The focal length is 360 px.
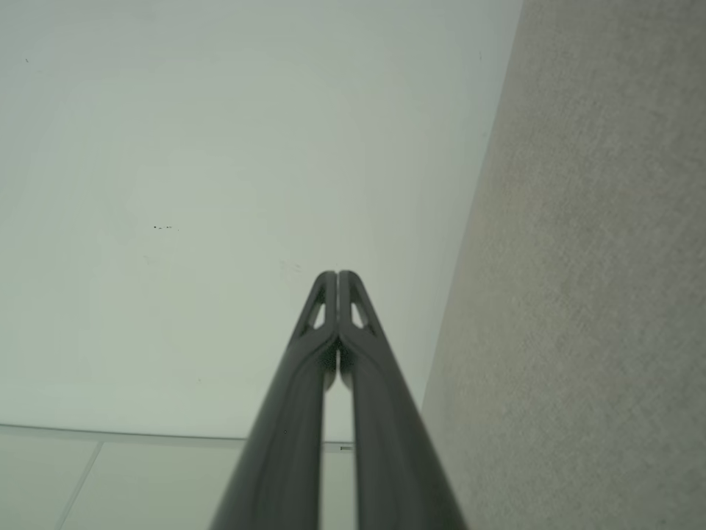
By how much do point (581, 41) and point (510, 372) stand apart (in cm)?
23.0

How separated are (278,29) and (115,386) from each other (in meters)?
0.907

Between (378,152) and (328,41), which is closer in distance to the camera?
(328,41)

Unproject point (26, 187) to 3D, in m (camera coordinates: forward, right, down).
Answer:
(0.591, -0.579, -0.138)

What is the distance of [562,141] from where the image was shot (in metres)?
0.226

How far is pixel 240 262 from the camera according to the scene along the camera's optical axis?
0.699m

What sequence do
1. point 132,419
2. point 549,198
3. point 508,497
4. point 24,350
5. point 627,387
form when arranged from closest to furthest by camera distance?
point 627,387, point 549,198, point 508,497, point 24,350, point 132,419

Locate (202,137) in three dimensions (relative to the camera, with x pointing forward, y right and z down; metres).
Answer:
(0.555, -0.239, -0.203)

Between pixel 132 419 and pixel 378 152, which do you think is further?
pixel 132 419

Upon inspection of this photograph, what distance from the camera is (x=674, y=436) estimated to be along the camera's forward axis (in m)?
0.150

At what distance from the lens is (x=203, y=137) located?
1.820 feet

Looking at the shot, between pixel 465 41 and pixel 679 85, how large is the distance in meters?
0.407

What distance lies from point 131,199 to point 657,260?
2.311 feet

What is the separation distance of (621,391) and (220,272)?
0.670 meters

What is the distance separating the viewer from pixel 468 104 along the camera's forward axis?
0.531 metres

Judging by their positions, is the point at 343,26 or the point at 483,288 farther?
the point at 343,26

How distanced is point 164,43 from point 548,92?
498 mm

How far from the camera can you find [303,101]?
1.724ft

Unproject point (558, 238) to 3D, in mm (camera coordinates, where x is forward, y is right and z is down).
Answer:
(228, 128, -16)

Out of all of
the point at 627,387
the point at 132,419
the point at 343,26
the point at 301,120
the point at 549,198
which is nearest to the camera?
the point at 627,387

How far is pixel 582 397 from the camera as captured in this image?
207 mm

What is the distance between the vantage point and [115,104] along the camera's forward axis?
52.2 cm

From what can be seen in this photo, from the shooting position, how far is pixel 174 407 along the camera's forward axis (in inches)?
36.36
